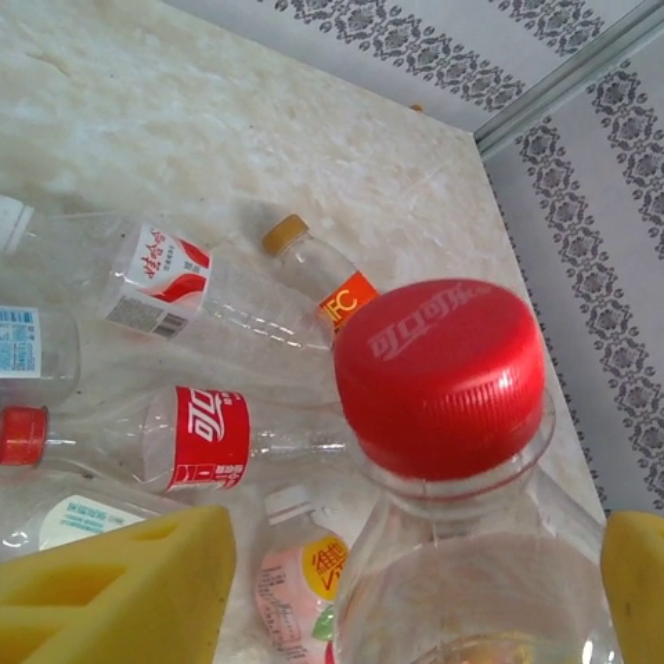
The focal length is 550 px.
- Is the red cap at [18, 441] to the right or left of the gripper in the image?
- left
- Horizontally speaking, would a leftward step take the gripper toward the bottle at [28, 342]?
- yes
